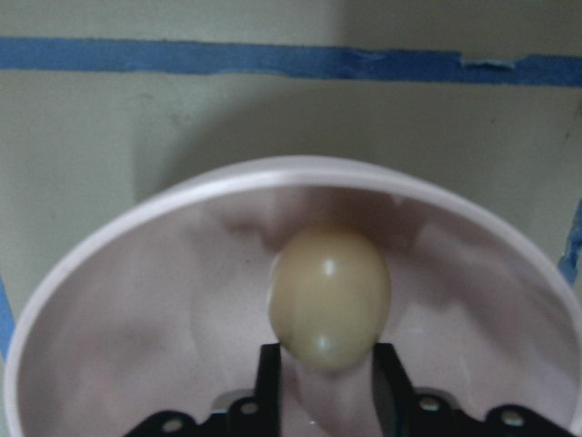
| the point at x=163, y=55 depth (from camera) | 5 in. |
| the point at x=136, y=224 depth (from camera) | 3 in. |
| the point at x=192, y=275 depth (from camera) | 6 in. |
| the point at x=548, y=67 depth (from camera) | 6 in. |
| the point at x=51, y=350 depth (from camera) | 4 in. |
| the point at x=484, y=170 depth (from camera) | 6 in. |
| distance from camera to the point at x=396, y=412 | 5 in. |
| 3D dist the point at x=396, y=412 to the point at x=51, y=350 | 4 in. |
